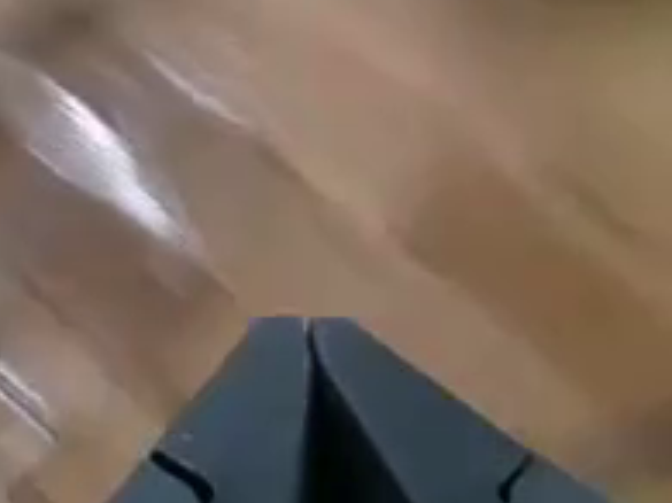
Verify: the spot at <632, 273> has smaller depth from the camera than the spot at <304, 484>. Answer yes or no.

No.

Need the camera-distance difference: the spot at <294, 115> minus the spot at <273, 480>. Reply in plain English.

Around 28.9 cm deeper.

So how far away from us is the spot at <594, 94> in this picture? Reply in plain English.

I'd say 34.8 cm.

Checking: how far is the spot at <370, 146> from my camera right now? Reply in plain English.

The camera is 35.2 cm from the spot at <370, 146>.

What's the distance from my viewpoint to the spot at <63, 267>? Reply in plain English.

About 34.8 cm from the camera.

